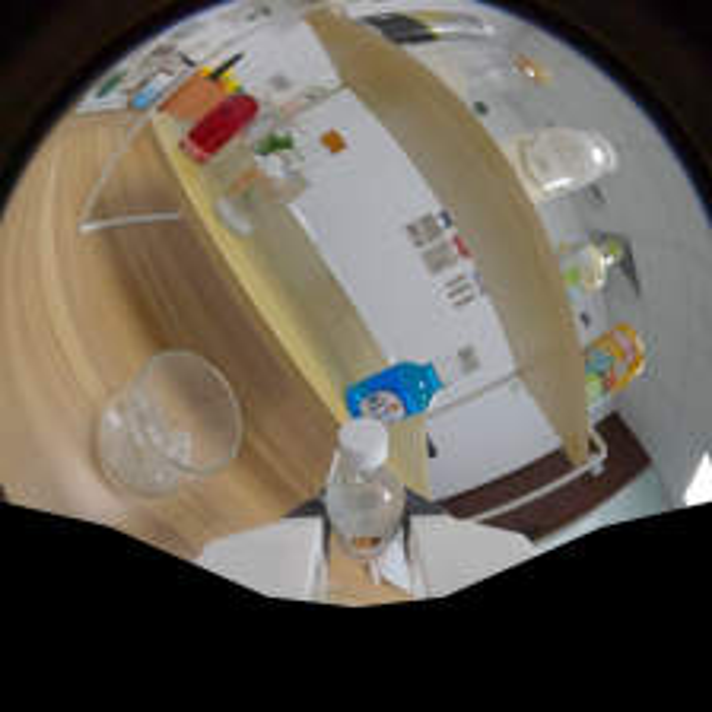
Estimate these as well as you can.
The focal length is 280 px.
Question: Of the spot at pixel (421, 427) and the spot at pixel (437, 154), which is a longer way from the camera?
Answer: the spot at pixel (421, 427)

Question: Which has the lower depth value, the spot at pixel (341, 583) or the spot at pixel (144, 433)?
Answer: the spot at pixel (144, 433)

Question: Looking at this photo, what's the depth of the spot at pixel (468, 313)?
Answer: 1923 mm

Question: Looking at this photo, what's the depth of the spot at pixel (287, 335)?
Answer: 173 mm

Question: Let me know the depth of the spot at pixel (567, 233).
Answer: 1521 mm

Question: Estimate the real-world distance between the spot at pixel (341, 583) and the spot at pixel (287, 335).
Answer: 348 mm

